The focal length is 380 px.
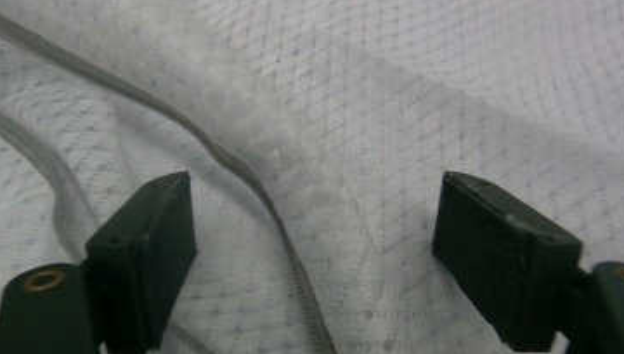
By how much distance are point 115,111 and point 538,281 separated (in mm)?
139

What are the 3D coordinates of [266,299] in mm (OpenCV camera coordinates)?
(-13, 33, 101)

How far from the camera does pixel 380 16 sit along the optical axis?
16.4 cm

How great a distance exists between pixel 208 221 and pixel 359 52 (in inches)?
3.66

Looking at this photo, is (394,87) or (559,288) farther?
(394,87)

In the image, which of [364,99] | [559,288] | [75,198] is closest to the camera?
[559,288]

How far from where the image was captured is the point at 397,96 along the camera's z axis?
152 mm

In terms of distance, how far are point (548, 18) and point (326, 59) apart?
97 mm

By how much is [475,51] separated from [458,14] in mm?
19

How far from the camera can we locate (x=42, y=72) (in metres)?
0.142

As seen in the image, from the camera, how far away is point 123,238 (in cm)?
6.9

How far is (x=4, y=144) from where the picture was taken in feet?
0.439

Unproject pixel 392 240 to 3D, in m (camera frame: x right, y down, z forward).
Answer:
(0.027, 0.021, 0.127)

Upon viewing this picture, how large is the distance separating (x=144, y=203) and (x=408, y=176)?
9.2 cm

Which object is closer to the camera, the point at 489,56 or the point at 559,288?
the point at 559,288

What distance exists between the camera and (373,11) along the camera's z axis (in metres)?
0.165

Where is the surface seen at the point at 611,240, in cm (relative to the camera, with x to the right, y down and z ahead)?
(9.7, 2.1, 12.6)

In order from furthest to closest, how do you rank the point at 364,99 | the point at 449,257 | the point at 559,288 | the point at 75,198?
the point at 364,99 > the point at 75,198 > the point at 449,257 > the point at 559,288

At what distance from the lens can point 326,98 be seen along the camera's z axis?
0.496ft

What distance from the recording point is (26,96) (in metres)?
0.138

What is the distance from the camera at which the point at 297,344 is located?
97 millimetres

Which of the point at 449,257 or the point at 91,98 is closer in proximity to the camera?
the point at 449,257

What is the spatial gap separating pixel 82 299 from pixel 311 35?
0.444 ft
